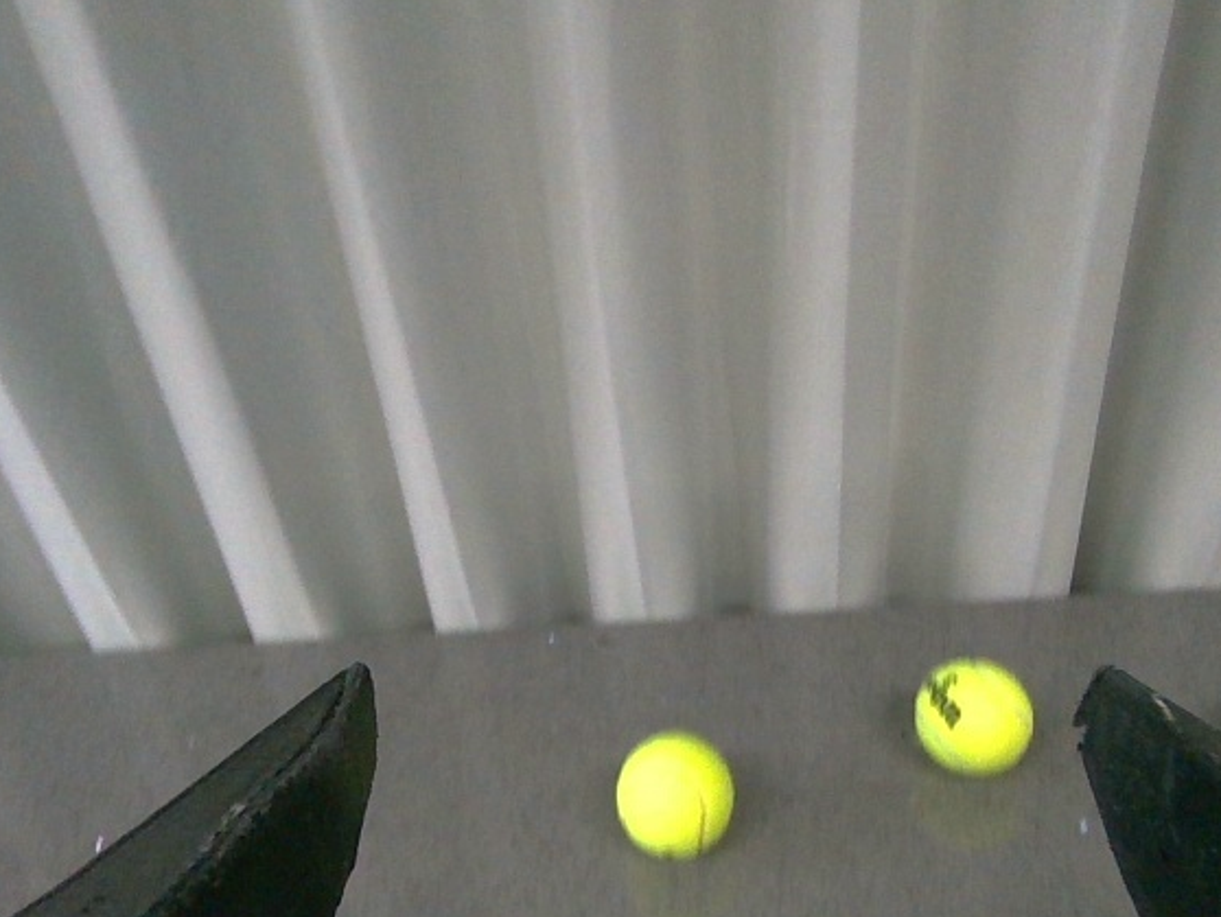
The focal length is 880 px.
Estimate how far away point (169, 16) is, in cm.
50.5
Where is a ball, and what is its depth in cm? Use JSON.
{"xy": [672, 782], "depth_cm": 47.5}
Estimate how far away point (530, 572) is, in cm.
69.6
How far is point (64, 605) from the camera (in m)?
0.706
